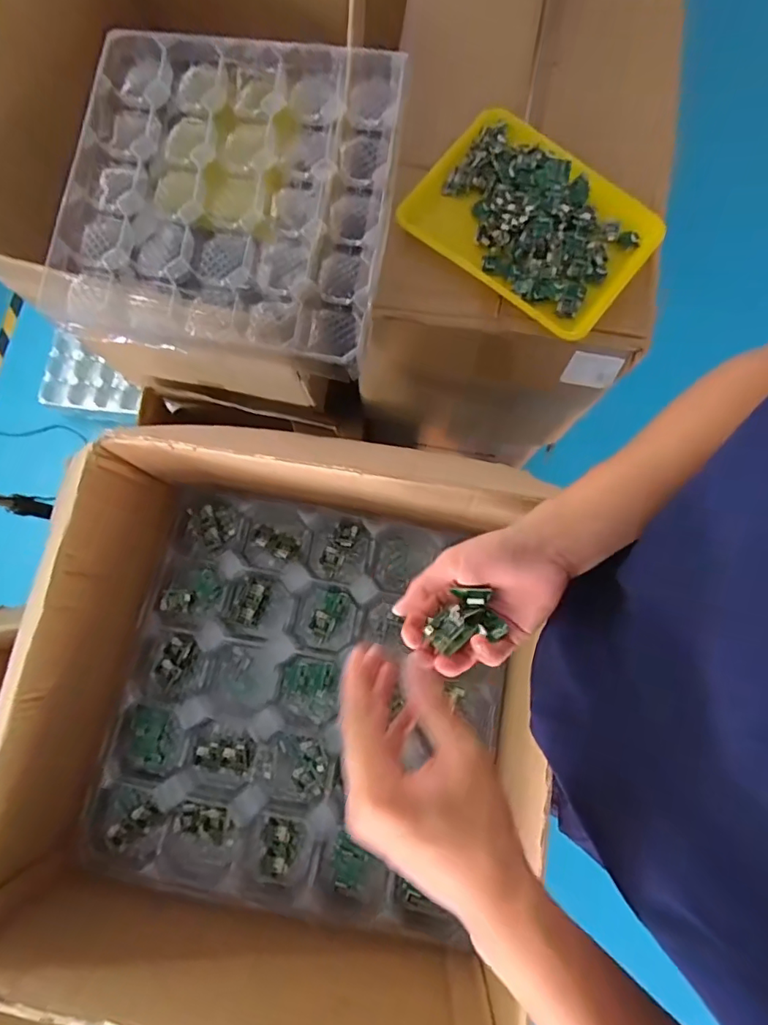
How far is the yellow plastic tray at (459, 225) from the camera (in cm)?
74.1
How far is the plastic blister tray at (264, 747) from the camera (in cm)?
55.5
